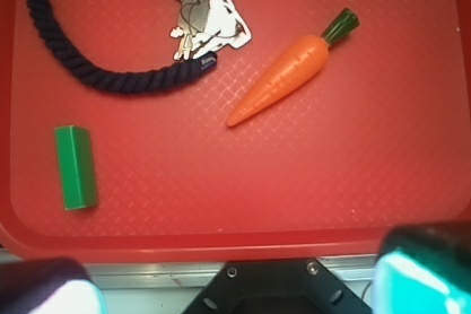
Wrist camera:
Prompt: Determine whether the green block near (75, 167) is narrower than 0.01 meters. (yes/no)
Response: no

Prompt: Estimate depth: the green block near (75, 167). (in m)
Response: 0.269 meters from the camera.

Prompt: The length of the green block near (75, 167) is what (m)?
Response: About 0.061 meters.

